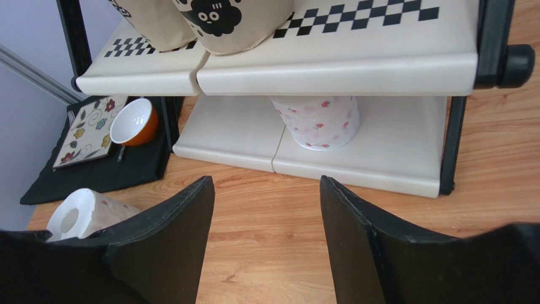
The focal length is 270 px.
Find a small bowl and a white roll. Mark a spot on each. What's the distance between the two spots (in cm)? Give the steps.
Small bowl: pixel (133, 126), depth ≈ 61.3 cm
White roll: pixel (321, 118), depth ≈ 33.9 cm
Gap in the image plane ≈ 36.9 cm
Depth gap = 61.3 - 33.9 = 27.4 cm
Total distance = √(gap in the image plane² + depth gap²) = √(36.9² + 27.4²) = 46.0 cm
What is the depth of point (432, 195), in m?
0.330
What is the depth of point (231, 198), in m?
0.463
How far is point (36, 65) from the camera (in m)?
0.771
